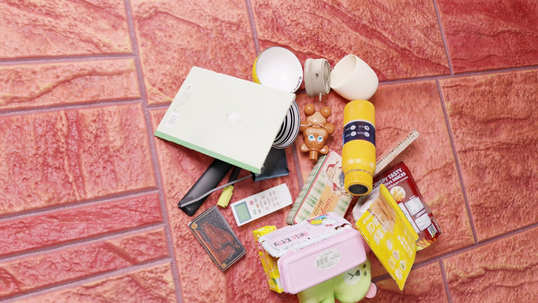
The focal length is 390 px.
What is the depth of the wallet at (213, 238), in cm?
81.5
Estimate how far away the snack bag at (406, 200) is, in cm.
97.3
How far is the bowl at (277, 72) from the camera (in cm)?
89.3
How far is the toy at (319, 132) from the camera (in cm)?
90.6
